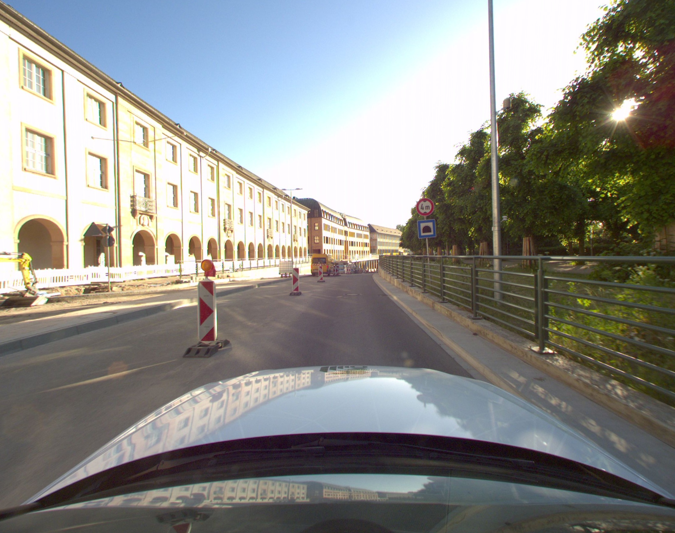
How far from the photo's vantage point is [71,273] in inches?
658

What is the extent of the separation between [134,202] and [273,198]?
3113 centimetres

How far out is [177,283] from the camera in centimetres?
1880

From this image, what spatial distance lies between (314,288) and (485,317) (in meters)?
11.2

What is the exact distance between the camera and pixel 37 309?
10367mm

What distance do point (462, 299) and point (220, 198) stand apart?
1305 inches

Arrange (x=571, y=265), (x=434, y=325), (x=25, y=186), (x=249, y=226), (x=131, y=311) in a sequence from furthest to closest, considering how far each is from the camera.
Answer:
(x=249, y=226) → (x=571, y=265) → (x=25, y=186) → (x=131, y=311) → (x=434, y=325)

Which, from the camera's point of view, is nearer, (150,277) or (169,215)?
(150,277)

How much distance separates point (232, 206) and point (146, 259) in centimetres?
1558

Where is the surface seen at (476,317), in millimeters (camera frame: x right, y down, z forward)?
(2762, 997, 5827)

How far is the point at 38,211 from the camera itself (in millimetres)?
15098

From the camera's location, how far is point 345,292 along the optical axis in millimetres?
13756

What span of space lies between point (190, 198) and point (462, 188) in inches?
988

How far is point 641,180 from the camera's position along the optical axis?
9.23 metres

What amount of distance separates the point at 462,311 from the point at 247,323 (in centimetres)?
500

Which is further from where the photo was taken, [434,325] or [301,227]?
[301,227]

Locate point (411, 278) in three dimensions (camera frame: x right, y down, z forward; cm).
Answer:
(297, 49, 1179)

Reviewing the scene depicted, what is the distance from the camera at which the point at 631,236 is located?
9.58 meters

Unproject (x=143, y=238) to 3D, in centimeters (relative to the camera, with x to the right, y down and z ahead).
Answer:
(-1760, -251, 2645)

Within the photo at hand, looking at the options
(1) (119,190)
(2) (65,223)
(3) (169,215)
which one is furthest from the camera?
(3) (169,215)

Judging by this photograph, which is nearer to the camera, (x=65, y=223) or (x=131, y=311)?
(x=131, y=311)

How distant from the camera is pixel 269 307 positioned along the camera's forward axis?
30.9 ft

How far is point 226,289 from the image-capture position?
45.0 ft
